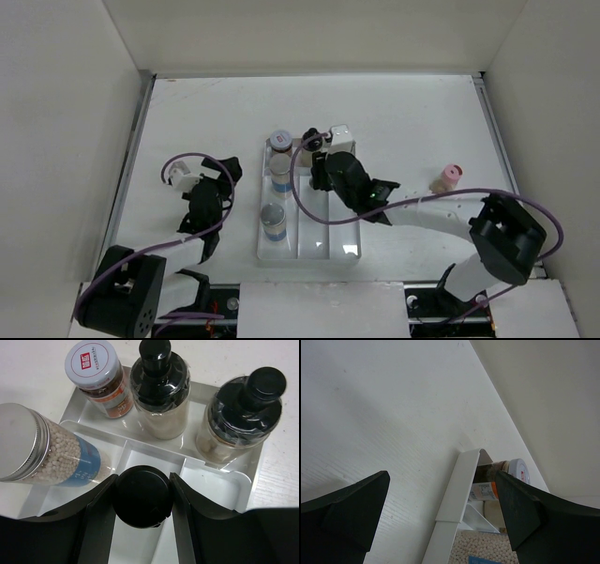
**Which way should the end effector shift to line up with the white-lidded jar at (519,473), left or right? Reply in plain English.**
I'd say right.

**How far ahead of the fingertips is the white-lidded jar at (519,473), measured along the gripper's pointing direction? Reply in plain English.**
About 2.4 inches.

